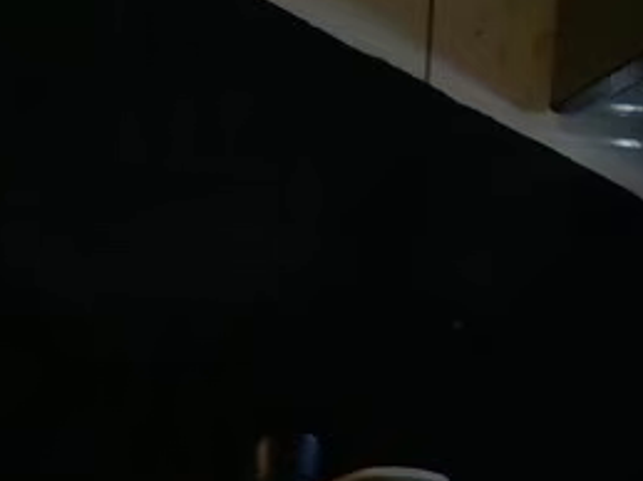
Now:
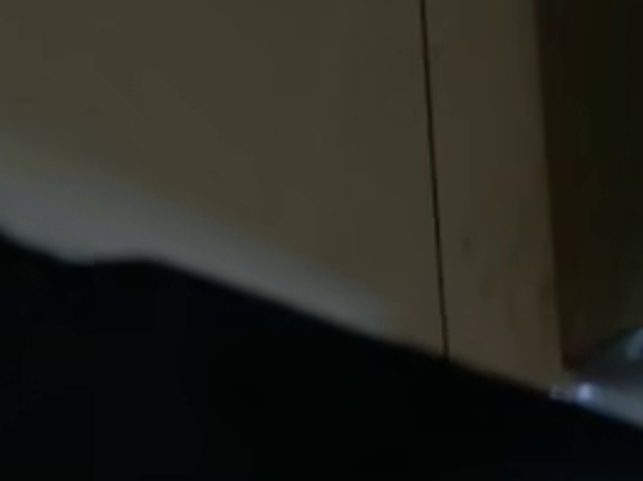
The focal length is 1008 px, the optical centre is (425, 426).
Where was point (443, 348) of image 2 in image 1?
[424, 70]
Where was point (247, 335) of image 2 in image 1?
[213, 25]
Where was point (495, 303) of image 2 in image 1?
[488, 29]
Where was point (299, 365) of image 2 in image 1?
[267, 67]
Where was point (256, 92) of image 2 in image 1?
out of view
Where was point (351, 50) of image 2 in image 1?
out of view
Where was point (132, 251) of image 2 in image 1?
out of view
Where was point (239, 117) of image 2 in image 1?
out of view
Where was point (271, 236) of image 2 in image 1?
out of view
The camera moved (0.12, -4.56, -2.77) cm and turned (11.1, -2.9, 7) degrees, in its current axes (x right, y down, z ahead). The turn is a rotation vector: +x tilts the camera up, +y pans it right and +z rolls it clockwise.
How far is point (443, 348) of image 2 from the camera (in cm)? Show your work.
Match in image 1: (424, 70)
Lens distortion: small
Without the rotation = (424, 70) rotated by (-11.1, 2.9, -7) degrees = (444, 277)
Parallax in y = 277 - 348 = -71 px
Pixels from centre = 277 - 426 = -149 px
Depth = (focal length * move down - pixels from centre * move ahead) / parallax = (1008 * (-4.56) - (-149) * (-2.77)) / (-71) = (-4596.48 - 412.73) / (-71) = -5009.21 / (-71) = 70.6 cm
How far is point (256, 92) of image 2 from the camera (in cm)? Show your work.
Match in image 1: out of view, so can't triangulate
Depth ≈ 69.9 cm
